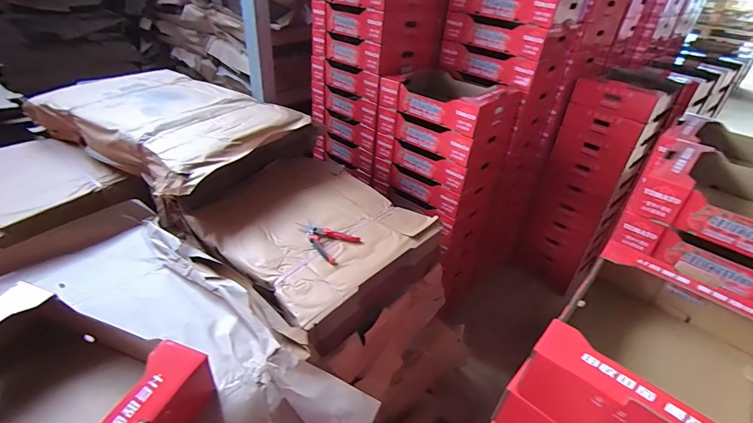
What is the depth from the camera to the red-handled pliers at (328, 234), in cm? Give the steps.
Edges: (297, 223), (361, 243)
Actual span parallel to the image plane: about 18.2 cm
Apparent span = sqrt((361 - 297)^2 + (243 - 223)^2) = 67 px
Focal length: about 370 px
Distance from the camera = focal length * actual span / apparent span = 370 * 18.2 / 67 = 100.5 cm
